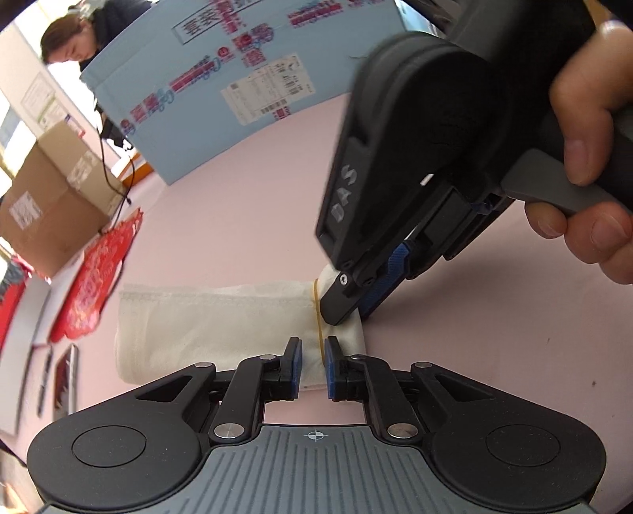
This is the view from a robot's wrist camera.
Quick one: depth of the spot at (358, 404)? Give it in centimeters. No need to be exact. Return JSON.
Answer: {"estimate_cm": 14}
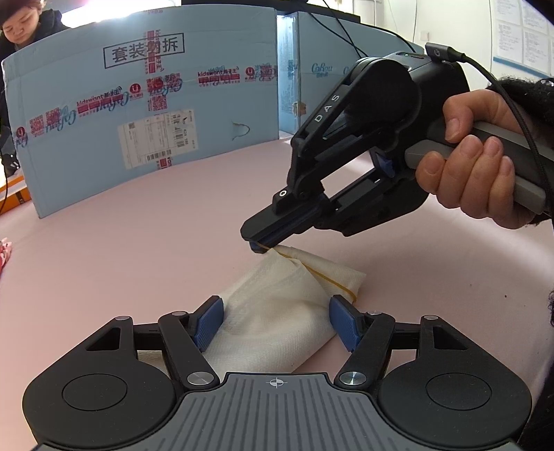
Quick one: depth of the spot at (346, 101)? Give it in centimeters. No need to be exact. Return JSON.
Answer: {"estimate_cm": 12}
